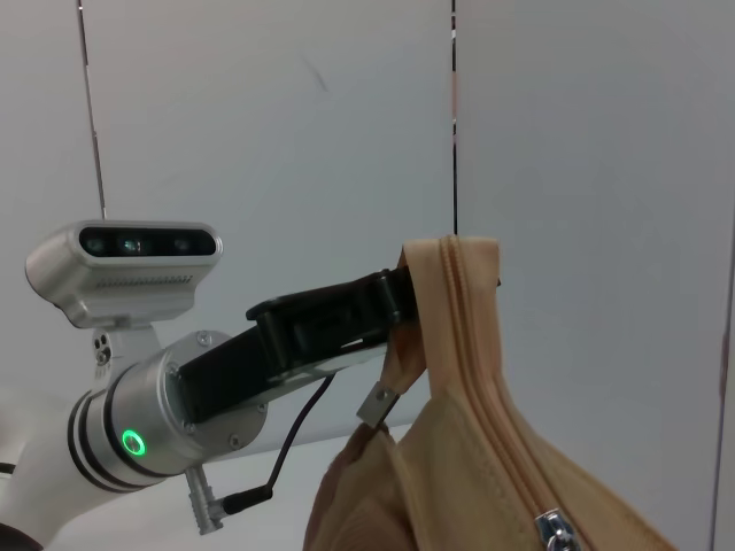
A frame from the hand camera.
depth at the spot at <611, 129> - 643 mm.
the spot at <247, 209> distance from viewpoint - 794 mm.
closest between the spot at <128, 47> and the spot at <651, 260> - The spot at <651, 260>.
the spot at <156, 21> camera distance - 720 mm.
